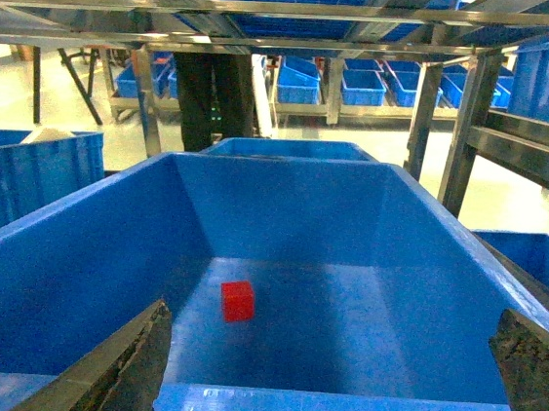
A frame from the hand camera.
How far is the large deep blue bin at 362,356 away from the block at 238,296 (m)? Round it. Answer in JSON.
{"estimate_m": 0.16}

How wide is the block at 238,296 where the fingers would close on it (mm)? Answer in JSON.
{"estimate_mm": 37}

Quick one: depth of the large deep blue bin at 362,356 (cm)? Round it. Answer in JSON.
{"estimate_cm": 43}

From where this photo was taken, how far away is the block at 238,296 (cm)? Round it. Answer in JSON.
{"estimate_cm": 47}

